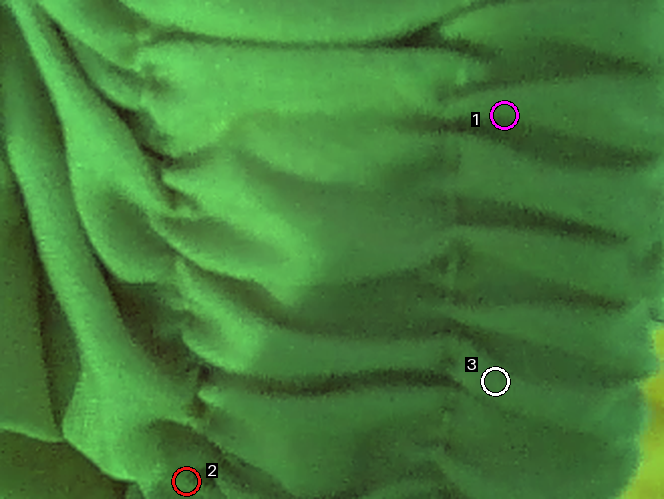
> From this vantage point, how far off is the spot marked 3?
2.4 inches.
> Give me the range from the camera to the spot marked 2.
2.8 inches.
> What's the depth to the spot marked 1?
2.4 inches.
